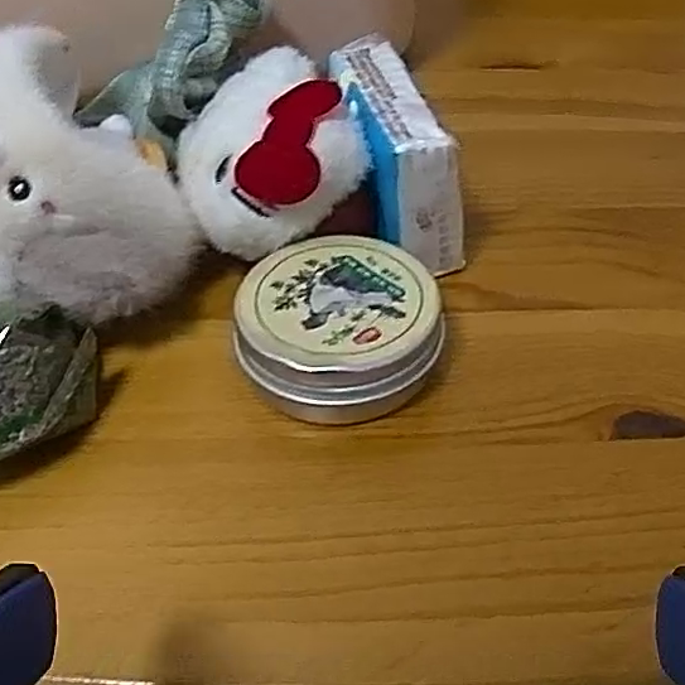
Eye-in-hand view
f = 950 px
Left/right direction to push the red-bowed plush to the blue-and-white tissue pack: right.
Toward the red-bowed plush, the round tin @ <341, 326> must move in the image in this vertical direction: up.
